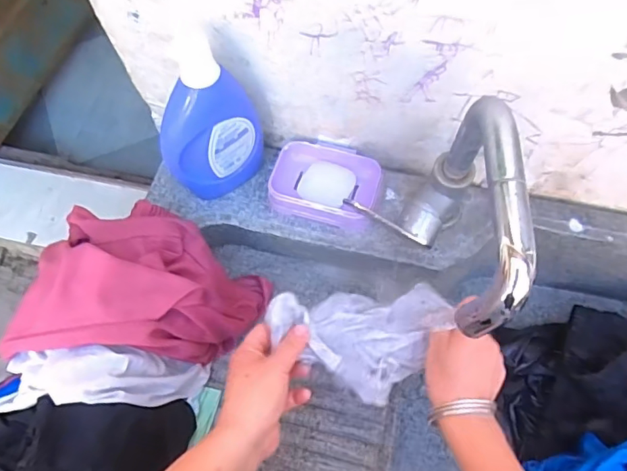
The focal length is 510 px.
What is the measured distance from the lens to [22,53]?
57.65 inches

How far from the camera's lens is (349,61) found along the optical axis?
476 mm

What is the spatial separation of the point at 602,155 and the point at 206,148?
1.314ft

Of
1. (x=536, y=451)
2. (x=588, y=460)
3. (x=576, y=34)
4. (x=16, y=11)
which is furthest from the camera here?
(x=16, y=11)

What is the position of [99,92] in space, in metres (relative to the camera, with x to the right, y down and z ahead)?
(-0.690, -0.460, 1.648)

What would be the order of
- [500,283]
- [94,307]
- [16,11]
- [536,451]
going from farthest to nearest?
[16,11], [536,451], [94,307], [500,283]

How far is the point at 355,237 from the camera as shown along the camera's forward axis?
0.580 metres

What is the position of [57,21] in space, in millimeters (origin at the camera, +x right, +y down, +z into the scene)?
(-796, -667, 1590)

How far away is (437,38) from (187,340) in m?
0.374

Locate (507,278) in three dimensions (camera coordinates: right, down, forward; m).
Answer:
(0.120, 0.027, 0.310)

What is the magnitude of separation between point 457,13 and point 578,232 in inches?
11.99

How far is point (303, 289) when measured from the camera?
2.082ft

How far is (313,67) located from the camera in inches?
19.45

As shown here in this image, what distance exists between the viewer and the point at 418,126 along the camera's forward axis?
0.541m

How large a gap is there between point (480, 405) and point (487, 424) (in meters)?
0.016

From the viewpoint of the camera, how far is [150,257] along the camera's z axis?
1.634ft

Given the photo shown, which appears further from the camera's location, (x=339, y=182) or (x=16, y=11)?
(x=16, y=11)

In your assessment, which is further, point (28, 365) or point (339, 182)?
point (339, 182)

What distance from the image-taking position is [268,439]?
40.1 cm

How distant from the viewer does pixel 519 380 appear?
639 mm

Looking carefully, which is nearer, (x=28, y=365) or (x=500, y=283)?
(x=500, y=283)

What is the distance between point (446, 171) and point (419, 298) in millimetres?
133

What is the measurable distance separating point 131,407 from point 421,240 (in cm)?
31.2
